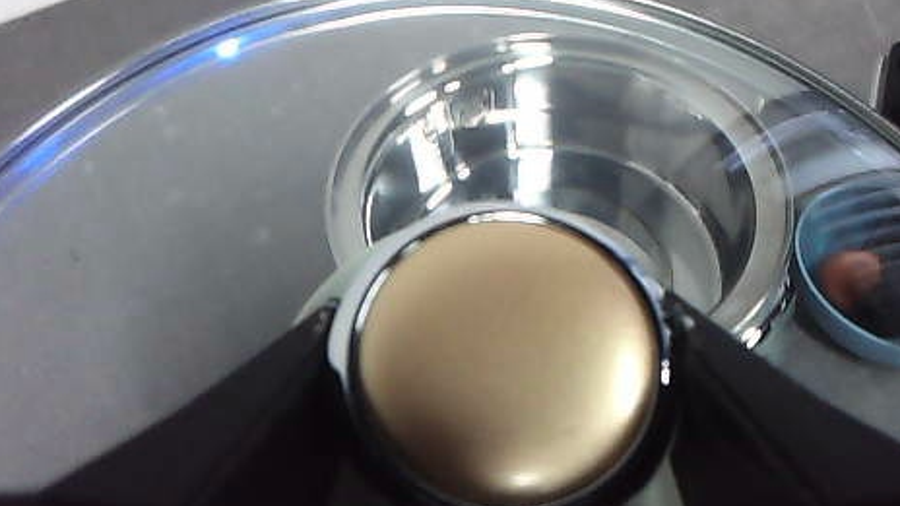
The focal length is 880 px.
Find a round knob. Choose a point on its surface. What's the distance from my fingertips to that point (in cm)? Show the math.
Where the fingertips would meet: pixel (502, 324), depth: about 13.3 cm
Round knob: pixel (509, 359), depth: about 10.4 cm
Ahead = object depth - fingertip depth = 10.4 - 13.3 = -2.9 cm
Right of the fingertips: about 0.1 cm
Down from the fingertips: about -0.2 cm
Distance = sqrt(ahead^2 + right^2 + down^2) = sqrt((-2.9)^2 + 0.1^2 + (-0.2)^2) = 2.9 cm
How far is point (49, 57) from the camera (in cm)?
76.2
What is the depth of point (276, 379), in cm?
10.3
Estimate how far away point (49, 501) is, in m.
0.06
